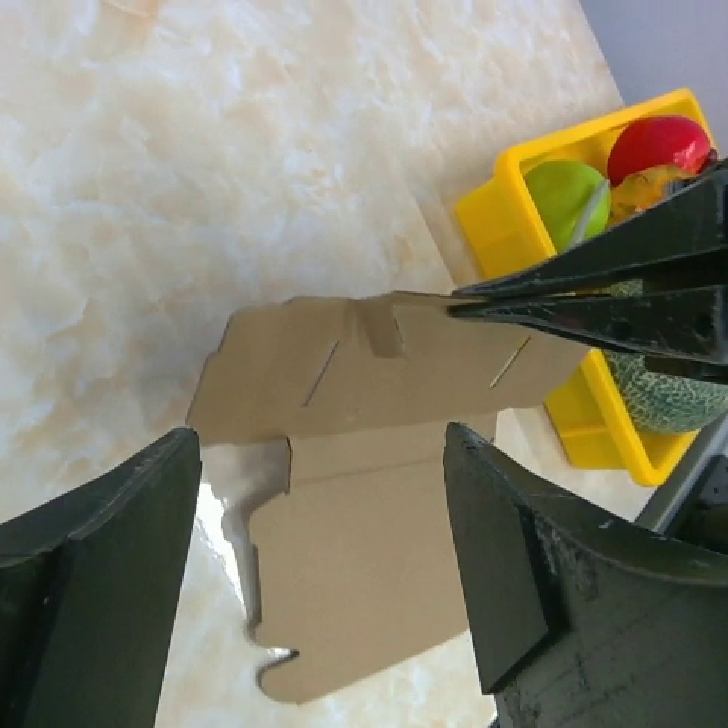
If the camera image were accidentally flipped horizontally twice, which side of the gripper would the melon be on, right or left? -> Right.
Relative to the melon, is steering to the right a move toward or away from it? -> Toward.
